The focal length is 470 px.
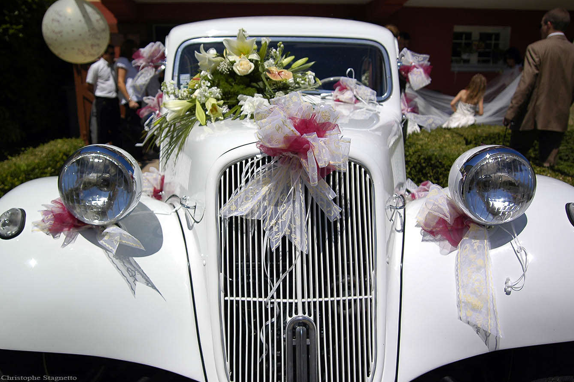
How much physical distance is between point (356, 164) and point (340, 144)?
0.49 feet

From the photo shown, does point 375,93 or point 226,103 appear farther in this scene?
point 375,93

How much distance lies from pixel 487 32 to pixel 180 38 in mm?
10023

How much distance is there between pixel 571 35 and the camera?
11.1 m

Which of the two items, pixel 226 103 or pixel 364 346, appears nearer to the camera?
pixel 364 346

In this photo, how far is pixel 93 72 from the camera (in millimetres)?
5969

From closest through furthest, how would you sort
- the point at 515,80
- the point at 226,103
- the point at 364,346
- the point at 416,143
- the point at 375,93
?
1. the point at 364,346
2. the point at 226,103
3. the point at 375,93
4. the point at 416,143
5. the point at 515,80

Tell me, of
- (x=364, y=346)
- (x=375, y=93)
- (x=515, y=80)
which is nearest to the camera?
(x=364, y=346)

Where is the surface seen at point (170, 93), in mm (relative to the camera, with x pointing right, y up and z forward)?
(-642, 538, 2600)

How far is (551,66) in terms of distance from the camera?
181 inches

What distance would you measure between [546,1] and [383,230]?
10.7 metres

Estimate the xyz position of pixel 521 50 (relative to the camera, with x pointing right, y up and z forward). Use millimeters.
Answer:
(5354, 3194, 10820)

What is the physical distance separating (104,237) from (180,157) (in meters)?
0.75

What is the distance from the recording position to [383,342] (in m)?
1.81

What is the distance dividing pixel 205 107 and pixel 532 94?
12.2ft

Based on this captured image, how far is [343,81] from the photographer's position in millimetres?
2739

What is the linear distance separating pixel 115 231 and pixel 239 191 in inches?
20.1

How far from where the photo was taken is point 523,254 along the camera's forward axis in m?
1.84

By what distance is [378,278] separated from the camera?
6.07 feet

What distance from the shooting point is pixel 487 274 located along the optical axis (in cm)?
181

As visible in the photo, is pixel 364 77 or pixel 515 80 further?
pixel 515 80

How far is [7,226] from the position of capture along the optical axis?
191cm

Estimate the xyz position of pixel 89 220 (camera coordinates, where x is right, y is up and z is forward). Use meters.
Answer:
(-0.77, -0.12, 1.83)
